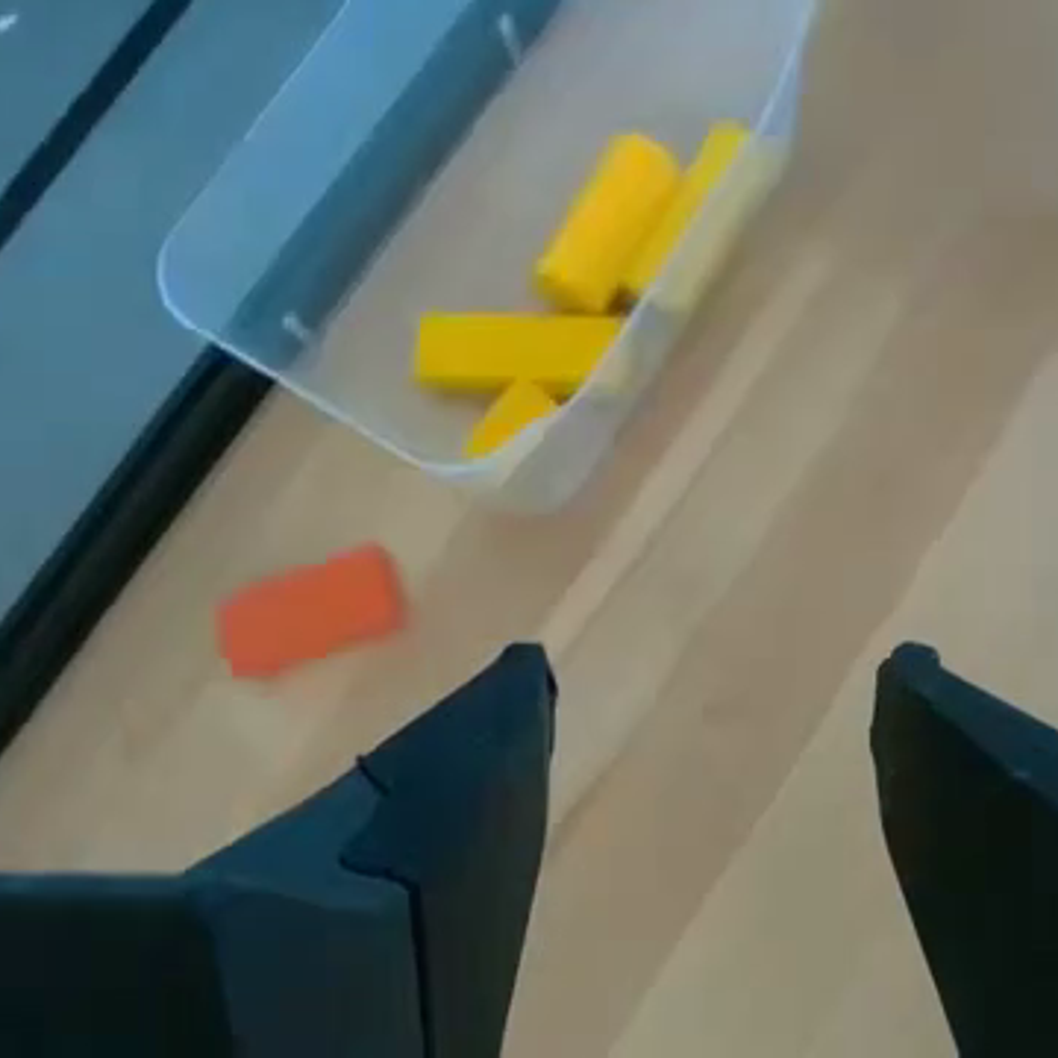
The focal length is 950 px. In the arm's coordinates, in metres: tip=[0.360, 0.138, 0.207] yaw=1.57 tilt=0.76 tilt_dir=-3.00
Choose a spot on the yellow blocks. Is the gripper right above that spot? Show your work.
Yellow blocks: at (583, 280)
Spot straight below the gripper: (740, 856)
Offset right in the picture: about -0.044 m
Offset up in the picture: about 0.186 m
Picture right, in the arm's axes = (cos(yaw), sin(yaw)) = (cos(1.57), sin(1.57)) = (0.001, 1.000)
Picture up, in the arm's axes = (-sin(yaw), cos(yaw)) = (-1.000, 0.001)
Move = offset right * picture right + offset up * picture up = -0.044 * (0.001, 1.000) + 0.186 * (-1.000, 0.001) = (-0.186, -0.044) m
Target = tip + move = (0.360, 0.138) + (-0.186, -0.044) = (0.174, 0.094) m
Length of the move = sqrt((-0.186)^2 + (-0.044)^2) = 0.191 m
Lined up (within 0.02 m)? 0.191 >= 0.02, so no
